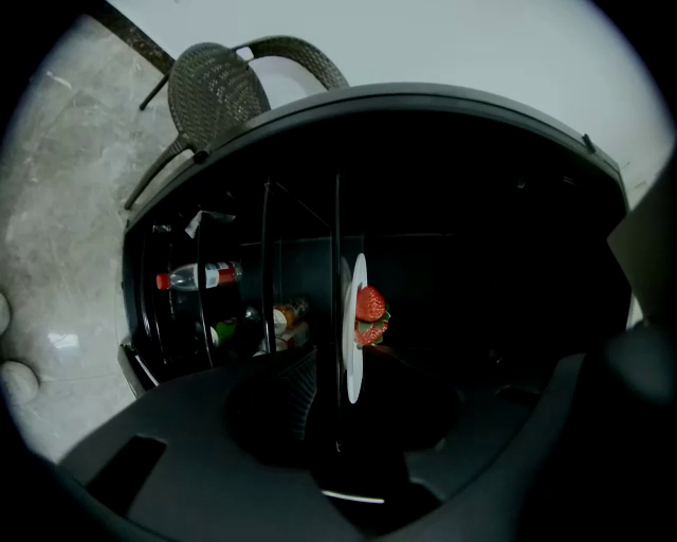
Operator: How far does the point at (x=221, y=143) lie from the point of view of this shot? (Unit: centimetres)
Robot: 10.5 cm.
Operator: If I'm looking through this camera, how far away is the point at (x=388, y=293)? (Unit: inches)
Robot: 13.3 in.
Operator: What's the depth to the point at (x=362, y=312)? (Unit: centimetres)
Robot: 14.1 cm.
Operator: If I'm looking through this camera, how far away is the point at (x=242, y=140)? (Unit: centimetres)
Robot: 9.8 cm.
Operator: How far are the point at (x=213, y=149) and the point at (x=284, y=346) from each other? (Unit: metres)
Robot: 0.337 m.
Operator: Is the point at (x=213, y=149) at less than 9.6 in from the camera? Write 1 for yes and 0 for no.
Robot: 1
